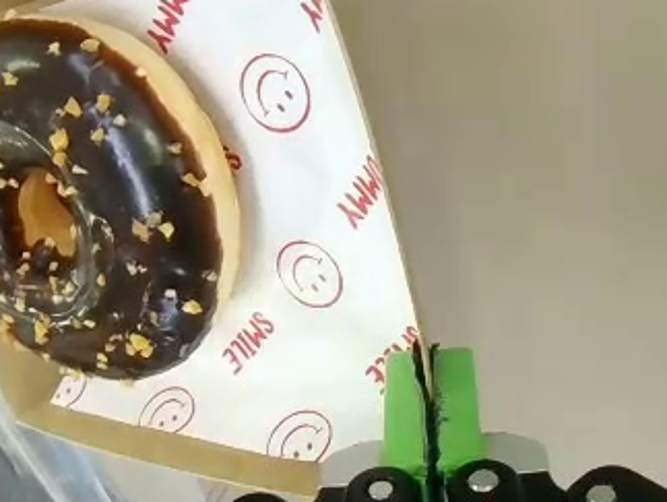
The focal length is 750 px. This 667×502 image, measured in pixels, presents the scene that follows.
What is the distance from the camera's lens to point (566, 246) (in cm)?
43.8

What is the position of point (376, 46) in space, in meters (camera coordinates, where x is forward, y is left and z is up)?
(0.409, -0.024, 0.114)

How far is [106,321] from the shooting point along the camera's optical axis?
0.165 metres

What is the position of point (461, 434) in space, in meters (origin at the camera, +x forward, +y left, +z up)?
(0.124, -0.021, -0.031)

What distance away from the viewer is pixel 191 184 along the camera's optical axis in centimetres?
15.1

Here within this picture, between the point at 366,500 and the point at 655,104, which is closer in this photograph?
the point at 366,500

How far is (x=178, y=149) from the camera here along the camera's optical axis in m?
0.148

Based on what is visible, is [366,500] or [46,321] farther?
[46,321]

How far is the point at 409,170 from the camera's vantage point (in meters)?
0.441

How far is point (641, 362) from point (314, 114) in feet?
1.265

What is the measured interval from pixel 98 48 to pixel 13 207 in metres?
0.047

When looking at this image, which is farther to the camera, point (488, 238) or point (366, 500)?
point (488, 238)

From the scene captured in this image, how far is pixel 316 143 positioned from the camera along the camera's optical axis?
0.161 m

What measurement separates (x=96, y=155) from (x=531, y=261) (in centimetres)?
34.8

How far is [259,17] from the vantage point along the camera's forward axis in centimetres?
15.4

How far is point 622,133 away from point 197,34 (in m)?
0.305

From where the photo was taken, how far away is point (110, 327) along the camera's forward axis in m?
0.166
